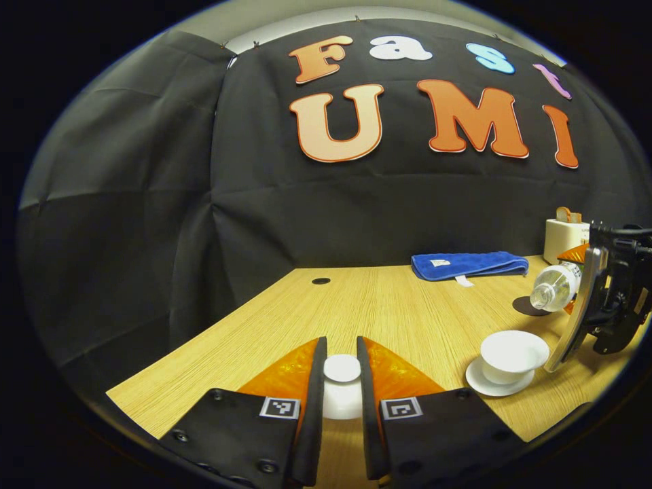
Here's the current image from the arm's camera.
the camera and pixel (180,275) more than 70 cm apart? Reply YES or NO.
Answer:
NO.
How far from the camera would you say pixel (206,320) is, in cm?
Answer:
Around 58.9 cm.
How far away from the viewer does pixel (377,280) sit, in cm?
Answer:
Around 59.0 cm.
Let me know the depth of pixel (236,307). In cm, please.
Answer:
Around 75.0 cm.
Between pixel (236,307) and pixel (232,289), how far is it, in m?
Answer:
Around 0.082 m.
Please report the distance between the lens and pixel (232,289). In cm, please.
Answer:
Around 74.0 cm.
